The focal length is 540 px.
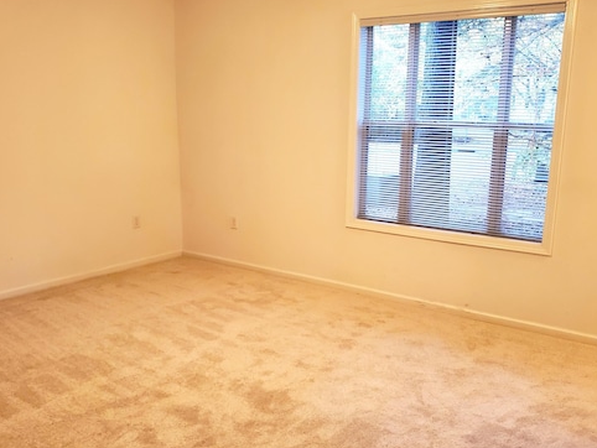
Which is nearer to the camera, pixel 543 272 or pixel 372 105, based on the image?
pixel 543 272

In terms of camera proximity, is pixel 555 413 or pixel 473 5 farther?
pixel 473 5

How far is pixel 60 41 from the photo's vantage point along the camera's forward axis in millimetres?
4251

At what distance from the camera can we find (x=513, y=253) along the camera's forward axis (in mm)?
3557

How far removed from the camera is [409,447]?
2290 millimetres

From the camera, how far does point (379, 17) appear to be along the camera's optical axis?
3882 mm

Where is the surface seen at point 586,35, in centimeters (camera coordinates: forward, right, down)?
(315, 167, -109)

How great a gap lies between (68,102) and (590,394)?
413cm

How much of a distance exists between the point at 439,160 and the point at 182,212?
2667 mm

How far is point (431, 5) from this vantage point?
363cm

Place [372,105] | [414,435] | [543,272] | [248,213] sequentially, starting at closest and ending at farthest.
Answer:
[414,435], [543,272], [372,105], [248,213]

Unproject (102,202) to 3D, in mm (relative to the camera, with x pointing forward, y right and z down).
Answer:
(4700, -1689, -186)

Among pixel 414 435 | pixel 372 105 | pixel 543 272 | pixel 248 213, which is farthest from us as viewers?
pixel 248 213

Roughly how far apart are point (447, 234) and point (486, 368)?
1061 mm

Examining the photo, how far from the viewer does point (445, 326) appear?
364 centimetres

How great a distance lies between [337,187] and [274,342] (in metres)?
1.46

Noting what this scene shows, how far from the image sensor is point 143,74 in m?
4.88

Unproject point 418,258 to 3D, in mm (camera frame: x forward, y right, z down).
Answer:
(3963, 875, 250)

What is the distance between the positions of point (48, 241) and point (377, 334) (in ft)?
8.87

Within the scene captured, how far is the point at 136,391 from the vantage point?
273 cm

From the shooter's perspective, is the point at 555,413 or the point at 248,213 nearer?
the point at 555,413

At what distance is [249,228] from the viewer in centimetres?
490

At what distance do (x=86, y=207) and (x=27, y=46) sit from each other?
1.30 meters
